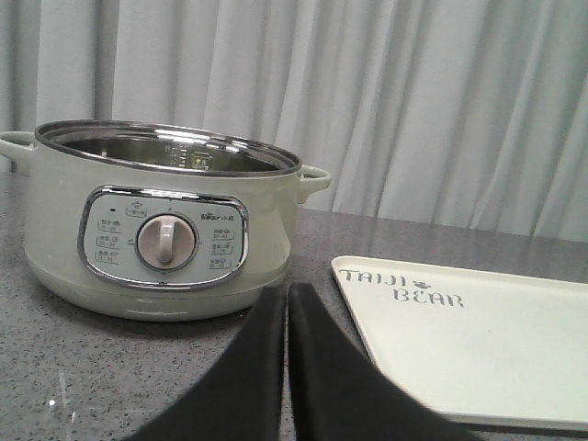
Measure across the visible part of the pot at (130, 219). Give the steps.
Actual size ~ 22.2 cm
Edges: (27, 211), (293, 234)
Size in the image = sqrt((293 - 27)**2 + (234 - 211)**2) = 267 px
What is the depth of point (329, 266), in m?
0.552
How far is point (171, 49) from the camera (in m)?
0.732
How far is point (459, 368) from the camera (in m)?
0.369
